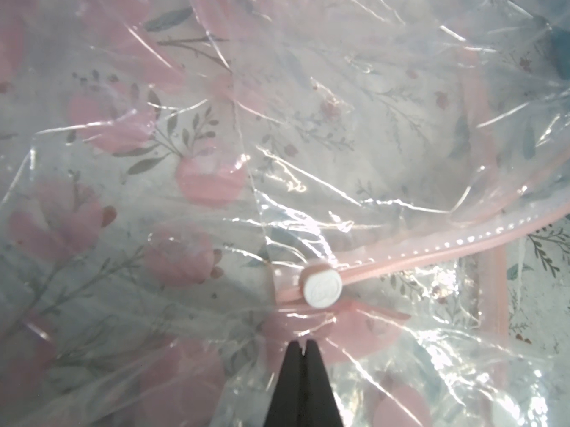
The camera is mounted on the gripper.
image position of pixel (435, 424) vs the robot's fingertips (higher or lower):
Lower.
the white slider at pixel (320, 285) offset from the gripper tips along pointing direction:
23 mm.
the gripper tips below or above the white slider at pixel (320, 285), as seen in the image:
Below.
